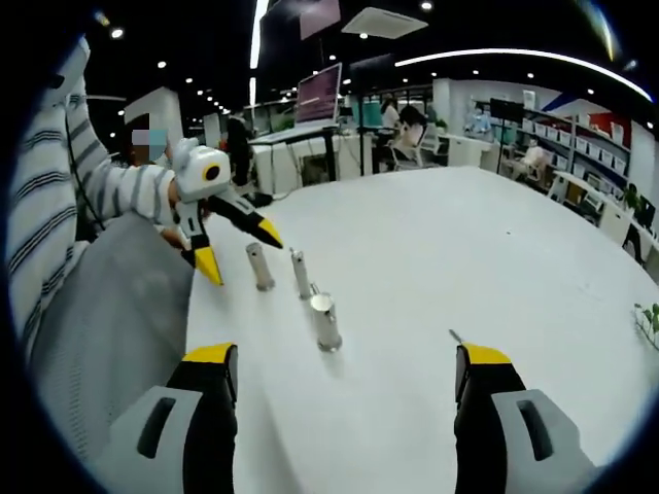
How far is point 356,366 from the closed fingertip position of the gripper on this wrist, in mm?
75

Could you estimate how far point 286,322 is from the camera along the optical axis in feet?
0.761

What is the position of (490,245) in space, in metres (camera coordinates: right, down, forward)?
(0.275, -0.011, 0.331)

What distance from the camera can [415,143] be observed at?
203.7 centimetres

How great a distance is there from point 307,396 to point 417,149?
2.461 metres

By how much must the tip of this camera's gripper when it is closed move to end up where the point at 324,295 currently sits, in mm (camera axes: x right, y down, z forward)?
(-16, -26, 50)

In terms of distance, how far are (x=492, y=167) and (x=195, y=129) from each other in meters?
6.531

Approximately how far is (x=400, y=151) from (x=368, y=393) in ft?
8.184

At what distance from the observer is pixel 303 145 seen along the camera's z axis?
6.314 feet

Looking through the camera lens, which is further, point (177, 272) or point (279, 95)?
point (279, 95)

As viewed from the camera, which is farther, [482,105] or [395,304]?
[482,105]

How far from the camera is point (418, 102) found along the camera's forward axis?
14.617 feet

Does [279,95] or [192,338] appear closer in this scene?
[192,338]

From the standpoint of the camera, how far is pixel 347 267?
309 millimetres

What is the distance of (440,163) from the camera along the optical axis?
3.232 m

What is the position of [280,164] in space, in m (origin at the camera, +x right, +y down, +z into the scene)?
(-0.573, -0.846, 1.938)

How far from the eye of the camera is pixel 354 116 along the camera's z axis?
1.794 m

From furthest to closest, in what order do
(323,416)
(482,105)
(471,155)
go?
(482,105)
(471,155)
(323,416)

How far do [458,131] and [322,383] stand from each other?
6028 millimetres

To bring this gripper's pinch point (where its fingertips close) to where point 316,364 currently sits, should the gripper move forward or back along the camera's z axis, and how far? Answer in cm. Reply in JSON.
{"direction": "forward", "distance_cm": 6.2}

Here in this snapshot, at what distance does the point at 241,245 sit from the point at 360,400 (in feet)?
1.090

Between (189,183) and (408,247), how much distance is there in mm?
331

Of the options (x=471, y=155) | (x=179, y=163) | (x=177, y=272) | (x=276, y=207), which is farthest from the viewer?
(x=471, y=155)

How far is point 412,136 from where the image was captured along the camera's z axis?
1.996 metres

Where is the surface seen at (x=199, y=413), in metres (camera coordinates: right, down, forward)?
(-0.065, 0.075, 0.064)

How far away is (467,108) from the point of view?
3.806 meters

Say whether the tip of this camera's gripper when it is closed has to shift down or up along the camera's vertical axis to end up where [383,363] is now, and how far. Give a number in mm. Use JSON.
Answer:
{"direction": "down", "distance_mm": 44}
